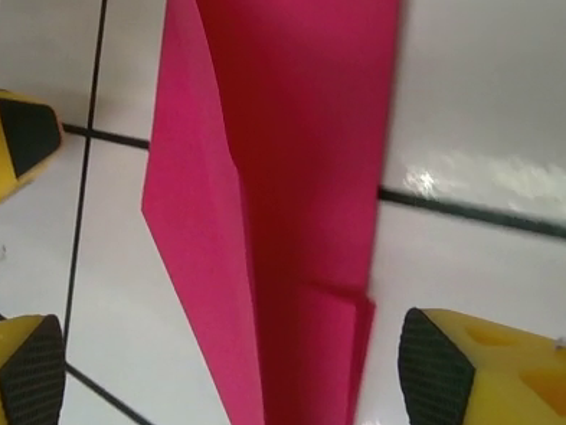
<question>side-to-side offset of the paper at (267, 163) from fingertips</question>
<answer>1.2 centimetres to the right, more or less.</answer>
